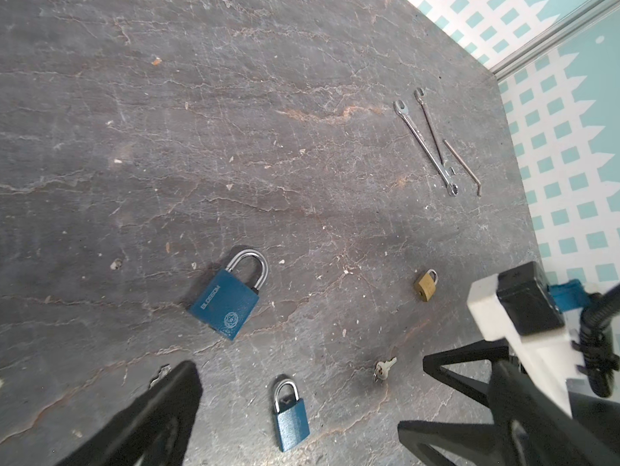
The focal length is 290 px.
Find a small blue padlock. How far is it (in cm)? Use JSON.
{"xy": [223, 308], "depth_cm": 20.8}
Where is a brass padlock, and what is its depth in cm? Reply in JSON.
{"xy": [427, 284], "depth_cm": 35.5}
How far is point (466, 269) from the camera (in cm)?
43.5
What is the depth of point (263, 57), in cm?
30.9
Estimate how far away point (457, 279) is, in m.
0.41
